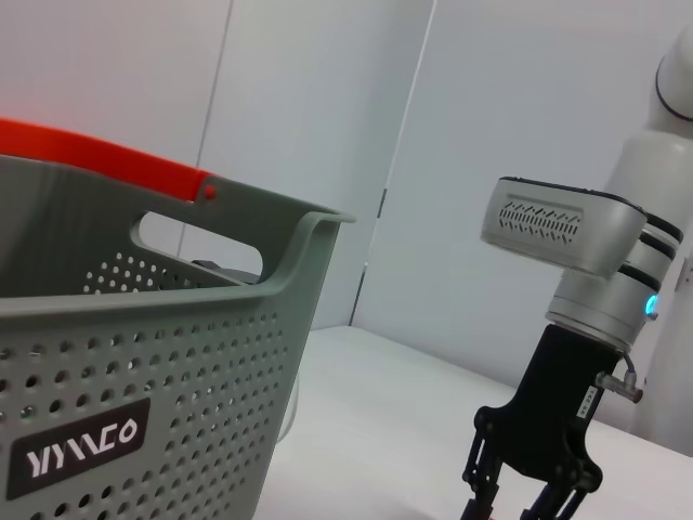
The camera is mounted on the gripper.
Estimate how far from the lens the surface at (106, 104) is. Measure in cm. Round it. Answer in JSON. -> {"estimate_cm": 51}
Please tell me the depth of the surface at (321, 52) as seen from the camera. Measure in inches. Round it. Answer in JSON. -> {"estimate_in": 28}
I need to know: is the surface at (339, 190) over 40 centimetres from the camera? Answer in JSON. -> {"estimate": true}
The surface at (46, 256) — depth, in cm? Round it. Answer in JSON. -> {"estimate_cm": 47}
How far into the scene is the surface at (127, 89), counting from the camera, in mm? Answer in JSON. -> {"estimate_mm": 521}
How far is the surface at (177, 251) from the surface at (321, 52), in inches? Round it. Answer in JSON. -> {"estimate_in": 11}
